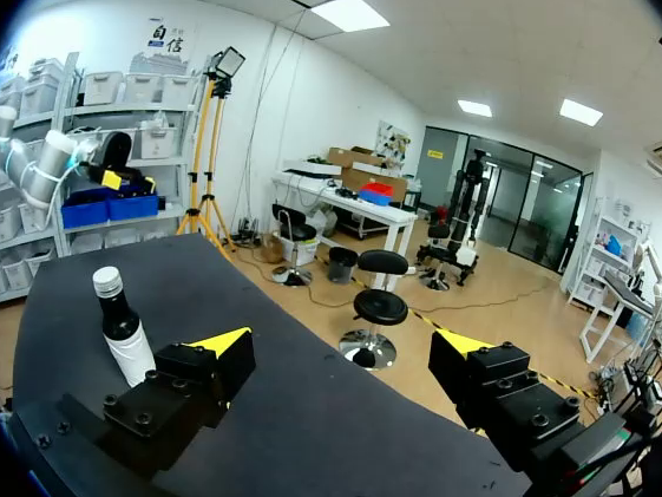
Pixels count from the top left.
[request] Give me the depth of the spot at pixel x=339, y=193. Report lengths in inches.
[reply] 85.4 inches
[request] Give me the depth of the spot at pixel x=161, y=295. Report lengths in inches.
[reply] 18.9 inches
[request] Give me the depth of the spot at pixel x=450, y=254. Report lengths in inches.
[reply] 95.0 inches
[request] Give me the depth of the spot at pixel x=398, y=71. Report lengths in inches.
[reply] 109.9 inches
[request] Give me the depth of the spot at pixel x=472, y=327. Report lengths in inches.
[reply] 71.2 inches
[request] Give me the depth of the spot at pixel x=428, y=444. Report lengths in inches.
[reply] 10.0 inches
